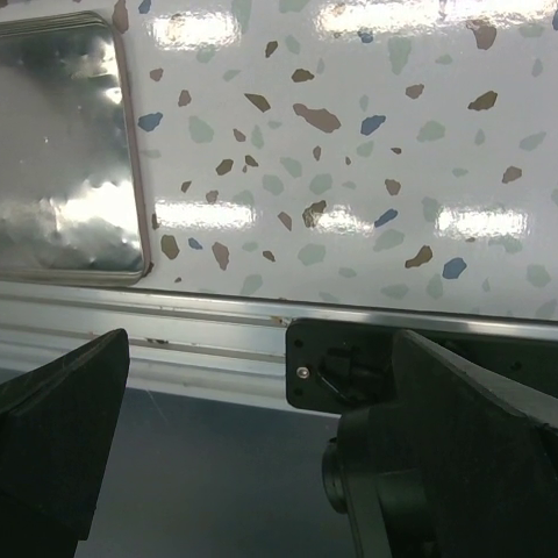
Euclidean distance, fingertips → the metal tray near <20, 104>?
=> The fingertips are 29.8 centimetres from the metal tray near <20, 104>.
